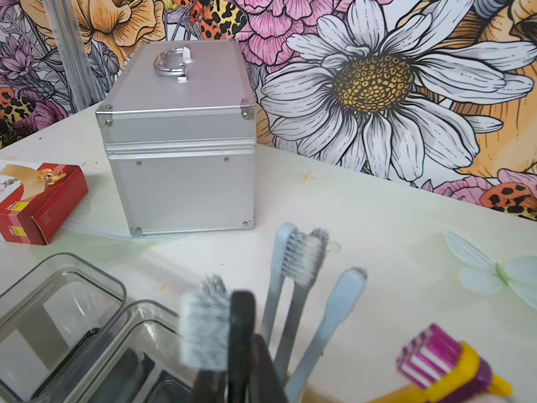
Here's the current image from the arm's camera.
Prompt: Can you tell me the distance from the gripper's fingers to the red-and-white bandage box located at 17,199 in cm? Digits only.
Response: 39

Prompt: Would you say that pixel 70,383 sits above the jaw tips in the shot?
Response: no

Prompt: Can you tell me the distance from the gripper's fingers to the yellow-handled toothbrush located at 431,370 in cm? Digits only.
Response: 7

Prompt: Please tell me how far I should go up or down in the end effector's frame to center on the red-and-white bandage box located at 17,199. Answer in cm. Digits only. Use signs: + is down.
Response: 10

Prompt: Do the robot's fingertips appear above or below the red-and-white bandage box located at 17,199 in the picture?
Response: below

